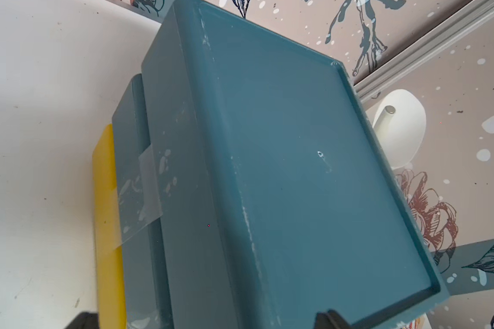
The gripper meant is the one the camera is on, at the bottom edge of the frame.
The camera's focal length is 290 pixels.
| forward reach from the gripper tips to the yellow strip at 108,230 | 5.6 in. |
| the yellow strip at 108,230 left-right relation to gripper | Left. |
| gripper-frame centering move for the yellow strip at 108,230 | 3.5 in to the left and 3.3 in down. |
